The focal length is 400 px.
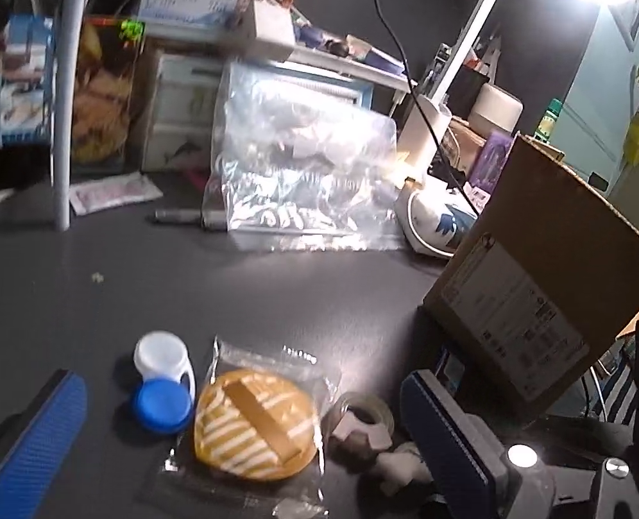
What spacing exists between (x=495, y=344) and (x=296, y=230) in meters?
0.20

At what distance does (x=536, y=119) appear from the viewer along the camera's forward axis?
650mm

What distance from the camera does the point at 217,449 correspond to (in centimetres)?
17.2

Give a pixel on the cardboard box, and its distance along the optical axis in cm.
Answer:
(547, 289), 26.4 cm

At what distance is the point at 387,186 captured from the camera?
0.45 metres

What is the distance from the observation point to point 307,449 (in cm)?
19.1

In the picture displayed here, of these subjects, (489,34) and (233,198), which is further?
(489,34)

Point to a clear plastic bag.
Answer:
(297, 174)

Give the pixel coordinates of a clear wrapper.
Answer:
(255, 424)

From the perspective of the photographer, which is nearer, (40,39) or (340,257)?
(40,39)

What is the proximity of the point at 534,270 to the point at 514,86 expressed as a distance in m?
0.58

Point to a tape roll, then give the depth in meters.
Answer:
[364,412], 0.241 meters

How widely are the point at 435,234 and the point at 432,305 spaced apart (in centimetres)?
9.5

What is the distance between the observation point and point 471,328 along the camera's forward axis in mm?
323

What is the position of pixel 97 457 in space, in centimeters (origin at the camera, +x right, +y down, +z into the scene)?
(-10.7, 10.1, 15.6)

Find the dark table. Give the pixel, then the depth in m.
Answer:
[181, 276], 0.279 m

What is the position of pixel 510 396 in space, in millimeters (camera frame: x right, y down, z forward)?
(170, 115, 298)

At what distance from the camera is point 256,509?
17.0cm

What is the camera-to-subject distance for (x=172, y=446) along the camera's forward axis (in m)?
0.18

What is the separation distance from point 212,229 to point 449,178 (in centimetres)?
42.2

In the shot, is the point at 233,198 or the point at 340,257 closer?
the point at 233,198

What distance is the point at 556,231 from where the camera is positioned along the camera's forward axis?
0.25 m
